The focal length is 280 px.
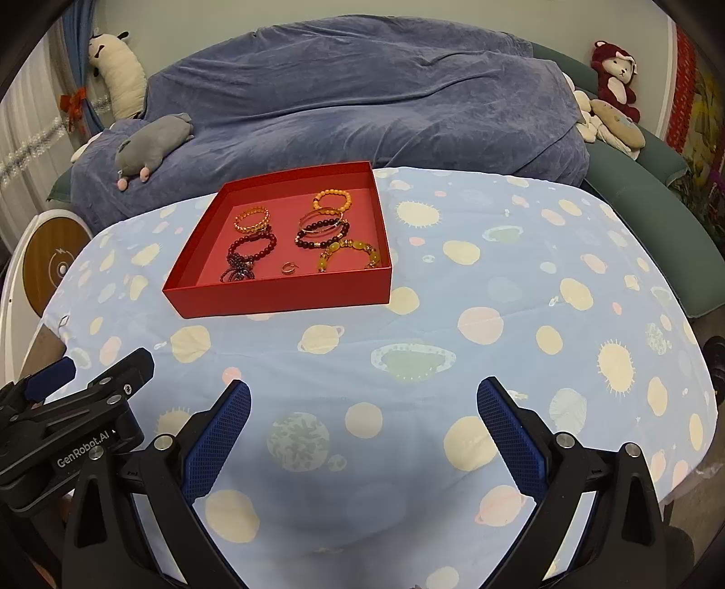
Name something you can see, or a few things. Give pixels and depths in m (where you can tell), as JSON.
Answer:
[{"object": "small ring", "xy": [289, 268]}, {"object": "light blue planet-print cloth", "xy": [453, 345], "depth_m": 0.248}, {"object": "shallow red box", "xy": [277, 299], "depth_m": 0.264}]

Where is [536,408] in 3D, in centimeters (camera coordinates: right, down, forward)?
(15.1, 9.1, 20.0)

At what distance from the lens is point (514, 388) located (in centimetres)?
21.5

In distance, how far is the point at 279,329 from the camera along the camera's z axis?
26.9 cm

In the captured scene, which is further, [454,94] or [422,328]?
[454,94]

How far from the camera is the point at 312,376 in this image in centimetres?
23.6

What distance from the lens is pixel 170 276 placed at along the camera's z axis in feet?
0.848

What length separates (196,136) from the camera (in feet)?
3.233

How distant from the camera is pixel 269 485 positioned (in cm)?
17.7

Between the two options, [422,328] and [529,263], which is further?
[529,263]

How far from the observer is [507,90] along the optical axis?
837 mm

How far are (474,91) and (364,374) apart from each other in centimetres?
125.8

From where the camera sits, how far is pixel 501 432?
80mm

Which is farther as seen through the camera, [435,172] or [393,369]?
[435,172]

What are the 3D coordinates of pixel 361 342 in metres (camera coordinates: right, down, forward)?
(-0.003, 0.034, 0.255)

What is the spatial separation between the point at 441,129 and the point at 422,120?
10.2cm

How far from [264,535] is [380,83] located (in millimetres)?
1376

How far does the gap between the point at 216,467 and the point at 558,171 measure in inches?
48.26
